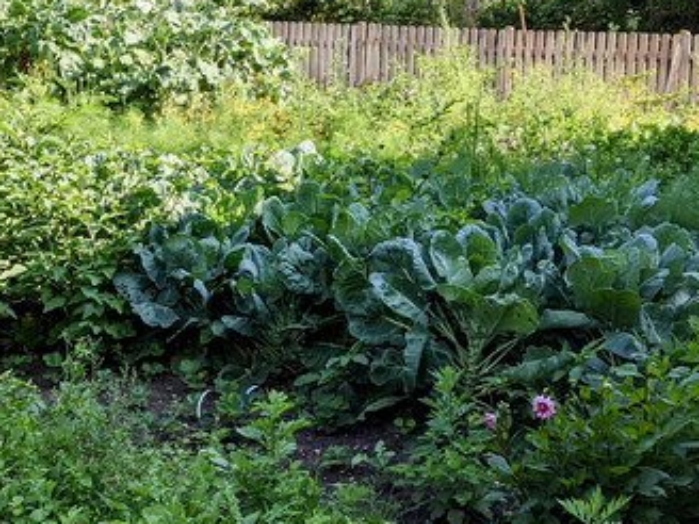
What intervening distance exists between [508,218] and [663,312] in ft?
2.60

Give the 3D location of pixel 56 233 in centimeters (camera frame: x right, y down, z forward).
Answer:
(-120, -12, 492)

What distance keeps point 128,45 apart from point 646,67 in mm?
6395

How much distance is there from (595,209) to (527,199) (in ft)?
0.84

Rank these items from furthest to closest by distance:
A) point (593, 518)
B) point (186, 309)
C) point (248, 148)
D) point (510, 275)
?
point (248, 148)
point (186, 309)
point (510, 275)
point (593, 518)

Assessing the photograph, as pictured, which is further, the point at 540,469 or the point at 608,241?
the point at 608,241

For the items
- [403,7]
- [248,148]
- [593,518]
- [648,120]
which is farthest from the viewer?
[403,7]

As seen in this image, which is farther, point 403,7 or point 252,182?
point 403,7

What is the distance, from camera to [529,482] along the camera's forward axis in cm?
330

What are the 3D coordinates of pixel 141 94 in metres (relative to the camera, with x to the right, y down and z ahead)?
(-1.60, -1.29, 9.25)

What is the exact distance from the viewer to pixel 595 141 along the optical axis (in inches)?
272

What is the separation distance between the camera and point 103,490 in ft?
11.2

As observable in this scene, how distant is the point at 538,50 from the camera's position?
13.6 metres

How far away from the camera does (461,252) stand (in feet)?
13.4

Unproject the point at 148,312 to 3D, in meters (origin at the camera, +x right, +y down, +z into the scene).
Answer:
(-0.77, 0.19, 4.59)

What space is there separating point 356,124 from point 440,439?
14.3ft

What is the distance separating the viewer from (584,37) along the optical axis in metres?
13.6

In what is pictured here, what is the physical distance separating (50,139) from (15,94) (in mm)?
1518

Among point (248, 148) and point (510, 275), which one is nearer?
point (510, 275)

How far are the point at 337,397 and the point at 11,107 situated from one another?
312 cm

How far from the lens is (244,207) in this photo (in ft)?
16.6

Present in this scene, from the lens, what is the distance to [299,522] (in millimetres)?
3209

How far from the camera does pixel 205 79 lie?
379 inches
